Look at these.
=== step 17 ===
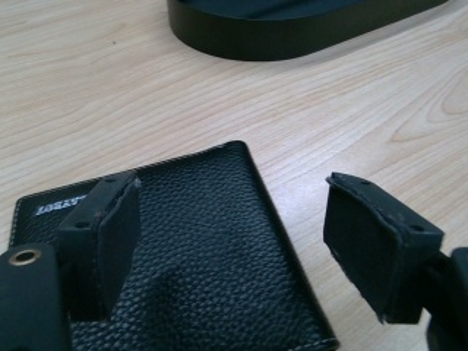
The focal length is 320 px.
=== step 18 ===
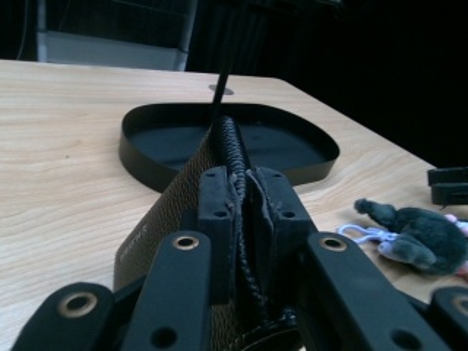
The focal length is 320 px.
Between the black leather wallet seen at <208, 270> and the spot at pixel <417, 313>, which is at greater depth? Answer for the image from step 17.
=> The black leather wallet seen at <208, 270>
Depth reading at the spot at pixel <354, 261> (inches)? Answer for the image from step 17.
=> About 3.5 inches
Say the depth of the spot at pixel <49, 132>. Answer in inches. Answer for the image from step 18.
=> About 12.5 inches
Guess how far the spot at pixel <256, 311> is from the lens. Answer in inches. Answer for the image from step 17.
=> About 4.4 inches
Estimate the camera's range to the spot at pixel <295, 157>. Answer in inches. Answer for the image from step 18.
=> About 17.4 inches
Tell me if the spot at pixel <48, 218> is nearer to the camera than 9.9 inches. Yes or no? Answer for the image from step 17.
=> Yes
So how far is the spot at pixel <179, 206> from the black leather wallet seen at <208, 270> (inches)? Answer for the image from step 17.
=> About 1.2 inches
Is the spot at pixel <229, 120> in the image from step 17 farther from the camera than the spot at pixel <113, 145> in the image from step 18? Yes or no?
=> No
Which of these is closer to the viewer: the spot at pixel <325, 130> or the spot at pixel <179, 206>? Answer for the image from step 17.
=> The spot at pixel <179, 206>
